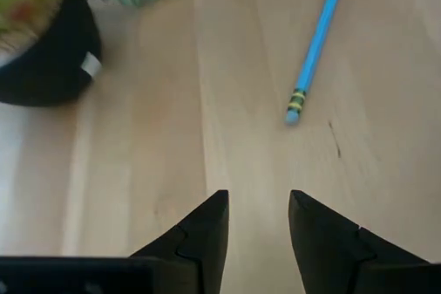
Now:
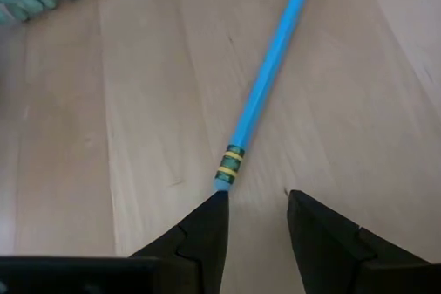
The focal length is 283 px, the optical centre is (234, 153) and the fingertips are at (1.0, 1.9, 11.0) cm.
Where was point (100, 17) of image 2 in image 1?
[194, 5]
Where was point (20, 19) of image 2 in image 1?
[136, 5]
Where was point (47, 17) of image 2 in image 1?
[154, 6]
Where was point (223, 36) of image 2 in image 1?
[285, 20]
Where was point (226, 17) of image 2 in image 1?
[287, 7]
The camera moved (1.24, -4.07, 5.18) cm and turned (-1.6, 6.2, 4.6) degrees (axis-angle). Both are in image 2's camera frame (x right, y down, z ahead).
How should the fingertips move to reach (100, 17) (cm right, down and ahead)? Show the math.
In image 1: (194, 5)
Lens distortion: small
Without the rotation = (194, 5) rotated by (1.6, -6.2, -4.6) degrees = (149, -4)
Parallax in x = 149 - 100 = 49 px
Pixels from centre = 149 - 234 = -85 px
Depth = (focal length * move right - pixels from centre * move ahead) / parallax = (283 * 1.24 - (-85) * 5.18) / 49 = (350.92 - (-440.3)) / 49 = 791.22 / 49 = 16.1 cm
Right of the camera = (x - centre x) * depth / focal length = (100 - 234) * 16.1 / 283 = -7.6 cm
Down from the camera = (y - centre y) * depth / focal length = (17 - 153) * 16.1 / 283 = -7.7 cm
Offset = (right, down, depth) - fingertips = (-7.6, -7.7, 16.1) - (1.0, 1.9, 11.0) = (-8.6, -9.6, 5.1) cm
Between the fingers? no
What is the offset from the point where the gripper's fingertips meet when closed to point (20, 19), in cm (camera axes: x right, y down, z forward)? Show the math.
In image 1: (136, 5)
Lens distortion: small
Without the rotation = (136, 5) rotated by (1.6, -6.2, -4.6) degrees = (86, -2)
Parallax in x = 86 - 20 = 66 px
Pixels from centre = 86 - 234 = -148 px
Depth = (focal length * move right - pixels from centre * move ahead) / parallax = (283 * 1.24 - (-148) * 5.18) / 66 = (350.92 - (-766.64)) / 66 = 1117.56 / 66 = 16.9 cm
Right of the camera ≈ -12.9 cm
Down from the camera ≈ -8.1 cm
Offset = (right, down, depth) - fingertips = (-12.9, -8.1, 16.9) - (1.0, 1.9, 11.0) = (-13.9, -10.0, 5.9) cm
Between the fingers? no
